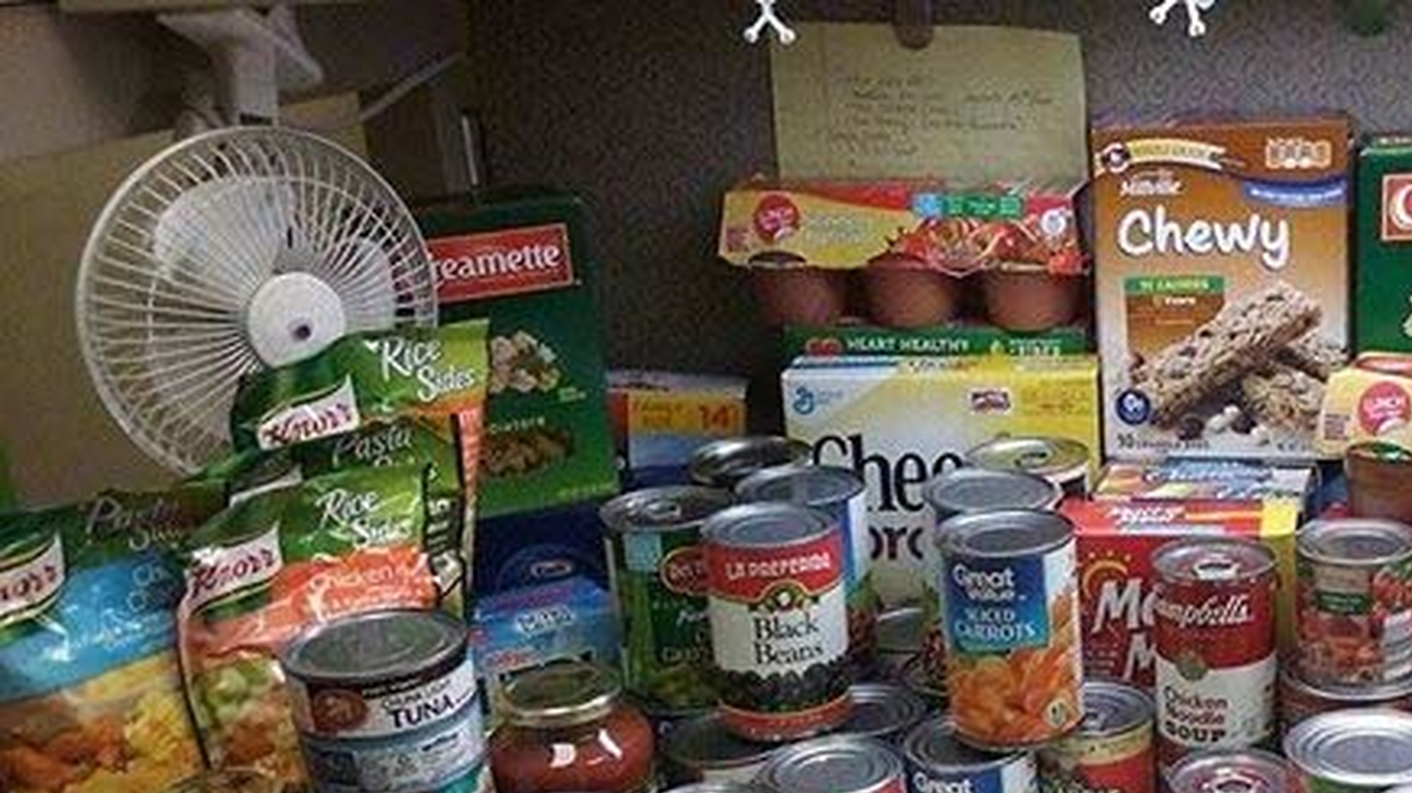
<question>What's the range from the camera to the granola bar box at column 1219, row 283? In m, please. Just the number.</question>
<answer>1.61</answer>
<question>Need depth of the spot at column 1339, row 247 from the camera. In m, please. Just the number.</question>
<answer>1.59</answer>
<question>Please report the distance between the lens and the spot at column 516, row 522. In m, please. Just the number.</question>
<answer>1.66</answer>
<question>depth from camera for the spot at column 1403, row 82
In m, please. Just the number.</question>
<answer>1.63</answer>
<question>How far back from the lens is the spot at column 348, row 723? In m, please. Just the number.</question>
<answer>1.32</answer>
